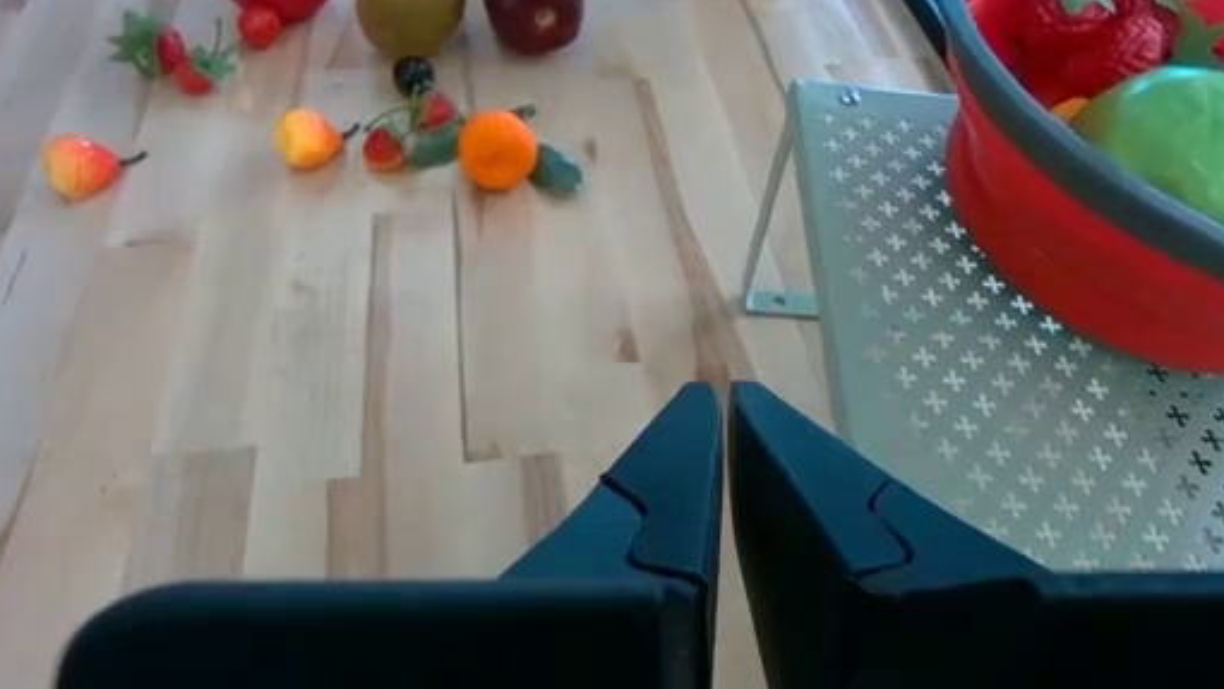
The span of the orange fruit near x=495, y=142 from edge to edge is 1.7 inches.
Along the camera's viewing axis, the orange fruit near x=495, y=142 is 16.7 inches out.
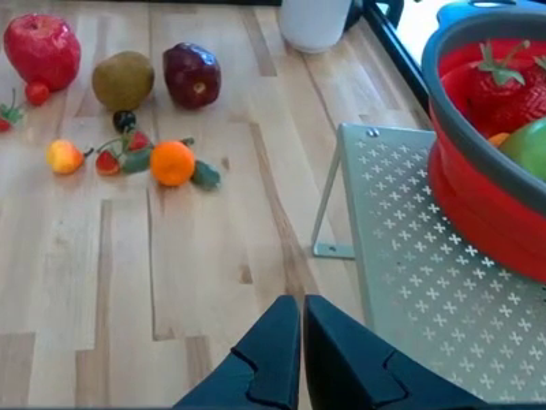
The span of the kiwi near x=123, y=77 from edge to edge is 2.6 inches.
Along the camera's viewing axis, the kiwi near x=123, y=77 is 18.8 inches out.
